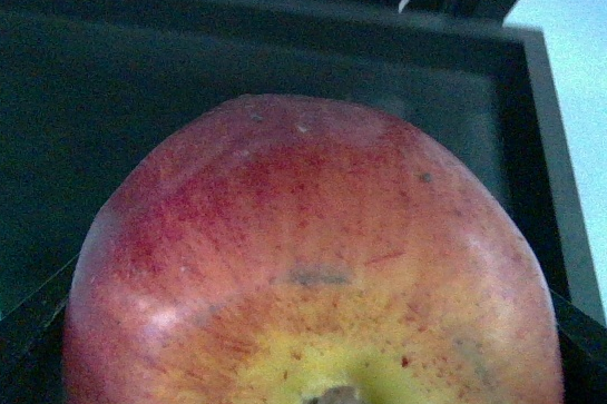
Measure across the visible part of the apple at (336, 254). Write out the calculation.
Real size ≈ 6.8 cm
Edges: (80, 254), (532, 254)
Size in the image = 532 - 80 = 452 px
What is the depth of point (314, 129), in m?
0.064
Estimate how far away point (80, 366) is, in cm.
6.2
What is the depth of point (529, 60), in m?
0.500
